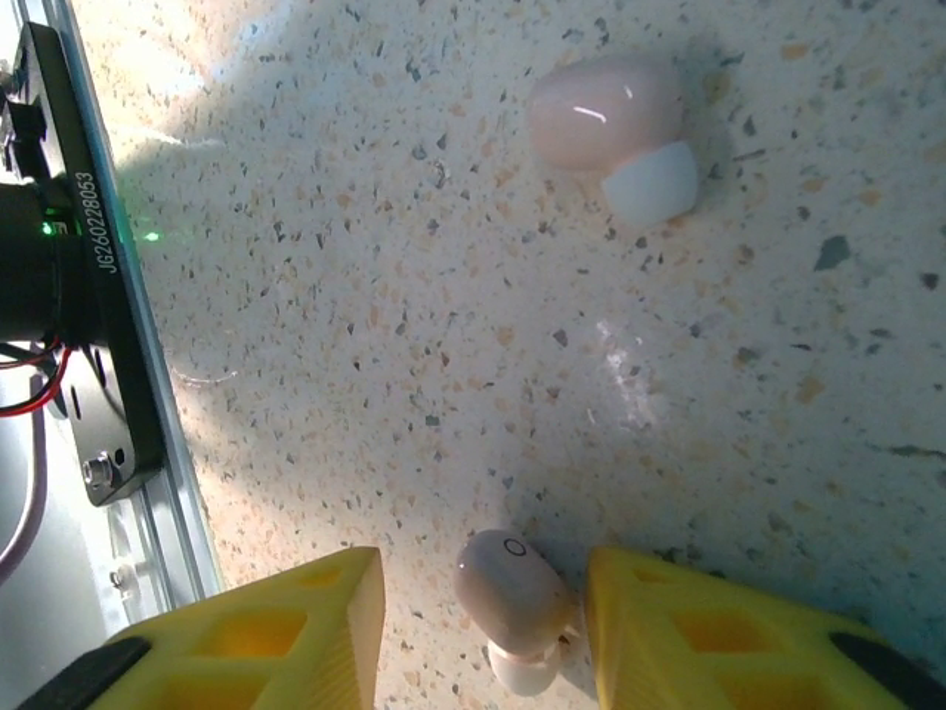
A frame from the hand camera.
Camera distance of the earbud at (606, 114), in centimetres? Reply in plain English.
In camera coordinates, the earbud at (606, 114) has a depth of 7.4 centimetres.
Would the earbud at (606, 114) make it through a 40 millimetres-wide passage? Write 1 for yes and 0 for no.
1
